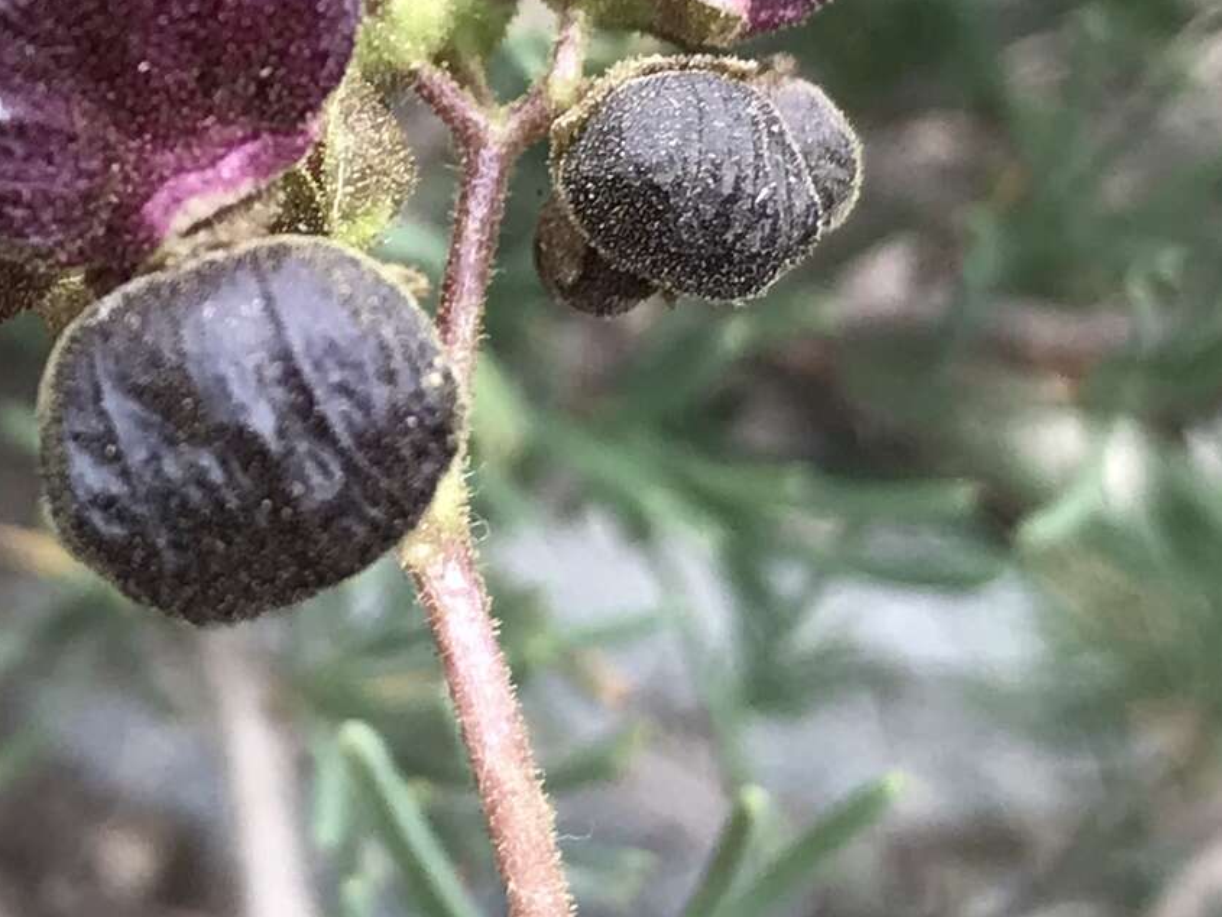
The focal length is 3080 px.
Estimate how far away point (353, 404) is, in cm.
7.7
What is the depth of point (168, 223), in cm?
8.2
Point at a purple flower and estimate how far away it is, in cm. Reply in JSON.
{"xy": [107, 35], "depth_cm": 8.0}
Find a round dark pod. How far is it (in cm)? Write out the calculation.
Position in the image: (246, 428)
Endpoints: (48, 505), (444, 352)
Size in pixels = √((444 − 48)² + (505 − 352)²) = 425 px
True size ≈ 1.1 cm
Distance from the camera = focal length × true size / size in pixels = 3080 × 1.1 / 425 = 8.0 cm
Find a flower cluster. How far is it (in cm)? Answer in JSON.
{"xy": [266, 126], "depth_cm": 8.1}
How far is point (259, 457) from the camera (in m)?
0.077
